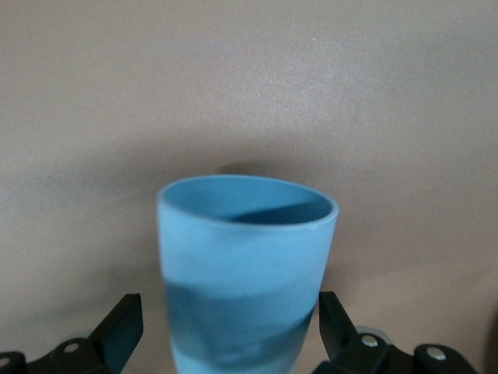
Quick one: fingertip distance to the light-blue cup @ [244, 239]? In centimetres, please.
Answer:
Approximately 7.6 centimetres.
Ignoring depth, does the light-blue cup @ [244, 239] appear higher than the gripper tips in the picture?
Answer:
Yes.
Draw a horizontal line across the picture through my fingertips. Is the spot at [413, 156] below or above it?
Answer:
Above.
